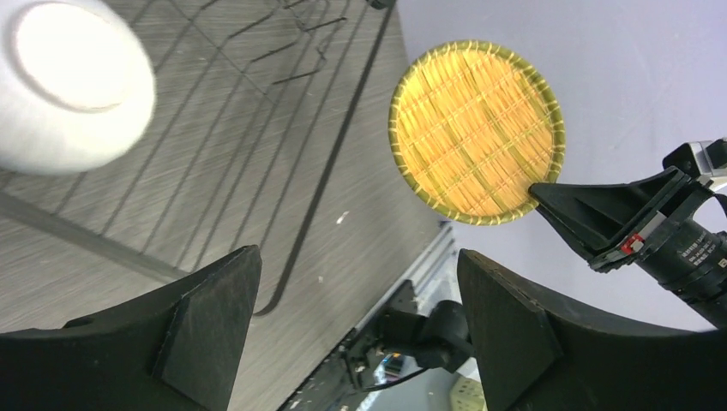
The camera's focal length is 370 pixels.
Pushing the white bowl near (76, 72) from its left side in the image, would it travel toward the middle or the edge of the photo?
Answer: the middle
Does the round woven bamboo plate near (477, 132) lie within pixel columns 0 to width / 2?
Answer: no
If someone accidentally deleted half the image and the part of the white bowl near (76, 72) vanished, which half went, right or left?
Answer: left
